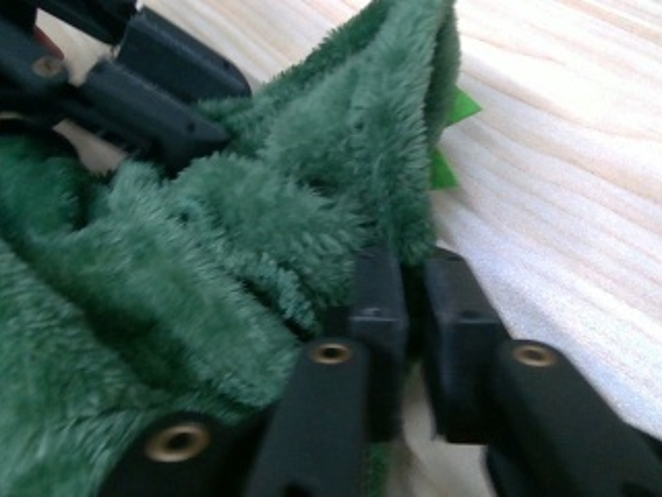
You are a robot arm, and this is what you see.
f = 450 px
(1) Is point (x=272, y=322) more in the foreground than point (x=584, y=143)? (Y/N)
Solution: Y
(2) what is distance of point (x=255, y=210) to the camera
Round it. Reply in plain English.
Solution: Looks like 10 cm.
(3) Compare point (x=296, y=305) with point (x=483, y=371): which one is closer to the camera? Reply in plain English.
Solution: point (x=483, y=371)
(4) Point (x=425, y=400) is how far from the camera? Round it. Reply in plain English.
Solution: I'd say 10 cm.
